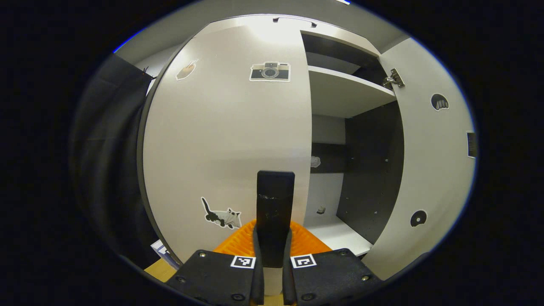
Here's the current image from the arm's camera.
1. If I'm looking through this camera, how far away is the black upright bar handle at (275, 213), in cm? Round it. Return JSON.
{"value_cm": 11}
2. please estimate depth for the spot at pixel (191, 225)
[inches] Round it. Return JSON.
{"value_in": 6}
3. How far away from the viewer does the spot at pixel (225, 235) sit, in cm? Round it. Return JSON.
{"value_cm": 16}
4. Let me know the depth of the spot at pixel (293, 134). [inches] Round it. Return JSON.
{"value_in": 6}
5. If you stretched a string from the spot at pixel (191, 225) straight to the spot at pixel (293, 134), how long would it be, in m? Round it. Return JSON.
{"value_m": 0.21}
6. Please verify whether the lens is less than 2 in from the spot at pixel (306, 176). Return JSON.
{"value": false}
